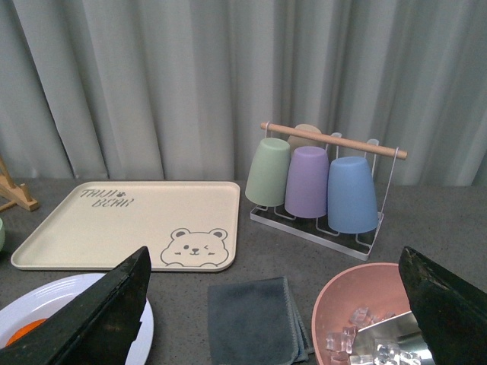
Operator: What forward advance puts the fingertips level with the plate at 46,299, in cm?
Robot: It's 20.3 centimeters.
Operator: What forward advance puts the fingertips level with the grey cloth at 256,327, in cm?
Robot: It's 17.3 centimeters.
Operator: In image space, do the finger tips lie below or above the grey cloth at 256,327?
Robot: The finger tips appear above the grey cloth at 256,327 in the image.
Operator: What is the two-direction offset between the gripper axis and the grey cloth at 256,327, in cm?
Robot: The gripper should go 0.7 centimeters to the right and 28.8 centimeters down.
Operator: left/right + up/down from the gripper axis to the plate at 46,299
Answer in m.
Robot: To line the gripper up with the plate at 46,299 in its own frame, it should move 0.281 meters to the left and 0.274 meters down.
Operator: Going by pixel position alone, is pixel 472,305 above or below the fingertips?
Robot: Pixel 472,305 appears below the fingertips in the picture.
